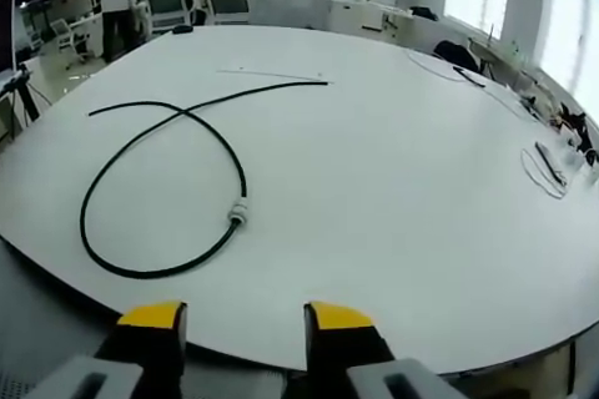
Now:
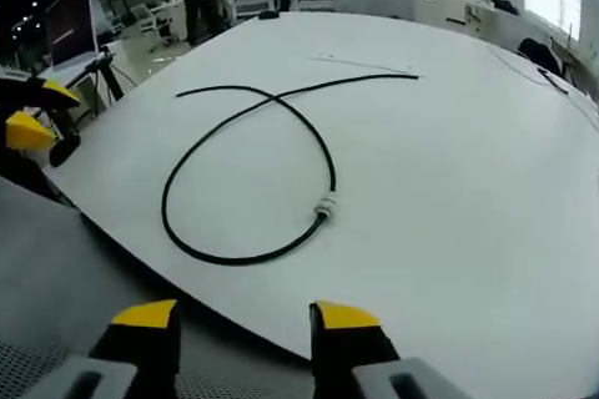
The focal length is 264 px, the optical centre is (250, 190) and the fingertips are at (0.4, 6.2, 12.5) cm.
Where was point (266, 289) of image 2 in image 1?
[189, 298]
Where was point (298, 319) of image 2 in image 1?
[226, 323]
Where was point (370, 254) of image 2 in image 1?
[287, 254]
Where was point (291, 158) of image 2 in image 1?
[203, 169]
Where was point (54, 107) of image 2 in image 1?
out of view
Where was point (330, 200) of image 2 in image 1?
[242, 205]
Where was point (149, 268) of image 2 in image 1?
[73, 289]
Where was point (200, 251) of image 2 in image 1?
[121, 267]
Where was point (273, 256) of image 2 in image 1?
[192, 265]
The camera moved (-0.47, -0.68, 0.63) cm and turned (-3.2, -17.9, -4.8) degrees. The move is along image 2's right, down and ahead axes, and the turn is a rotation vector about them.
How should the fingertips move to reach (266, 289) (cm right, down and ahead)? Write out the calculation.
Match in image 1: (189, 298)
Lens distortion: too large to triangulate
Depth by eye ≈ 23.7 cm
Right of the camera ≈ 1.5 cm
Down from the camera ≈ 9.4 cm
Offset = (right, down, depth) − fingertips = (1.5, 9.4, 23.7) − (0.4, 6.2, 12.5) = (1.1, 3.2, 11.2) cm
Between the fingers? no
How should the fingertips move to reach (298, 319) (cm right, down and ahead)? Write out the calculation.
Match in image 1: (226, 323)
Lens distortion: too large to triangulate
Depth by eye ≈ 21.2 cm
Right of the camera ≈ 4.3 cm
Down from the camera ≈ 11.5 cm
Offset = (right, down, depth) − fingertips = (4.3, 11.5, 21.2) − (0.4, 6.2, 12.5) = (3.9, 5.3, 8.7) cm
Between the fingers? no
